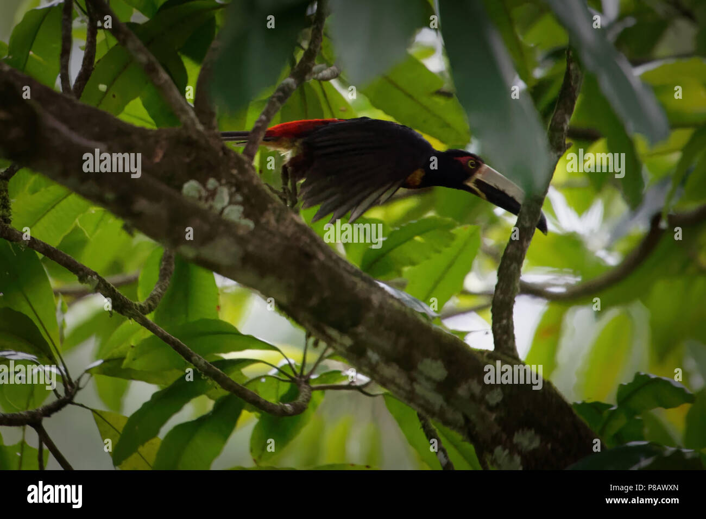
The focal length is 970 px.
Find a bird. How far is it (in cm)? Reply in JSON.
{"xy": [376, 165], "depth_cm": 116.8}
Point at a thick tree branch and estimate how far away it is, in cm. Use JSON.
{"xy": [531, 217], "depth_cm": 92.6}
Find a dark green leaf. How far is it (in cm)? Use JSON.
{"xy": [196, 340], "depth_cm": 104.3}
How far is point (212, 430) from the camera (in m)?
1.045
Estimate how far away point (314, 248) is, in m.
0.820
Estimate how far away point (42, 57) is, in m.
1.070
